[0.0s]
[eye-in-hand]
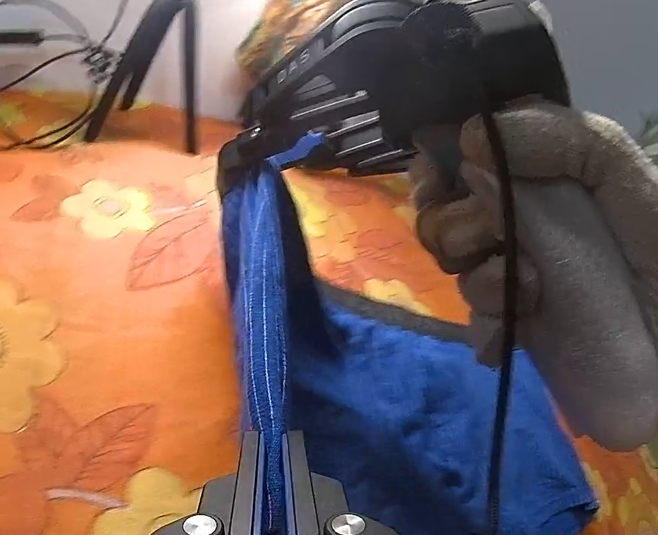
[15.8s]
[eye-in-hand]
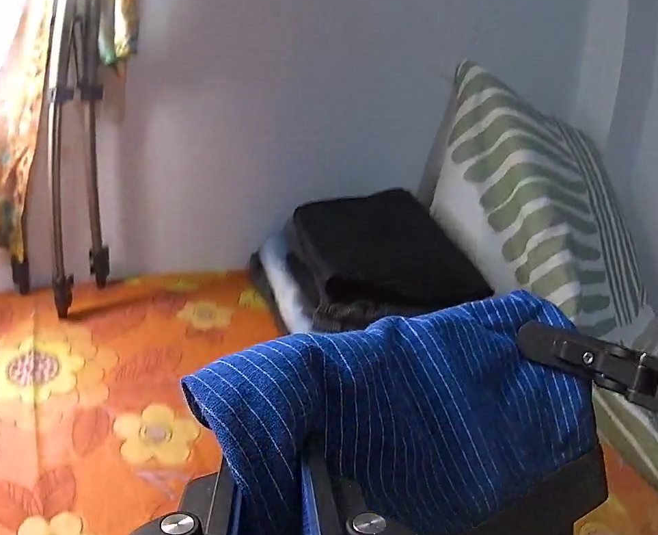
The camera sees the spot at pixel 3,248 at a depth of 40cm.
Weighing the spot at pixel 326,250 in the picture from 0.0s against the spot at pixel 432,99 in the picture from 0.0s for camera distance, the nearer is the spot at pixel 432,99 in the picture from 0.0s.
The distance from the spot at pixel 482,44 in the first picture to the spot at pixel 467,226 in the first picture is 6cm.
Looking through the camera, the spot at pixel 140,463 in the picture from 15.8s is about 26cm away.
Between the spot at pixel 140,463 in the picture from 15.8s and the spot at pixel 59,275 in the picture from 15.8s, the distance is 24cm.
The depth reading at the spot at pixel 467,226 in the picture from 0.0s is 14cm.
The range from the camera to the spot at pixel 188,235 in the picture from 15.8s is 56cm.
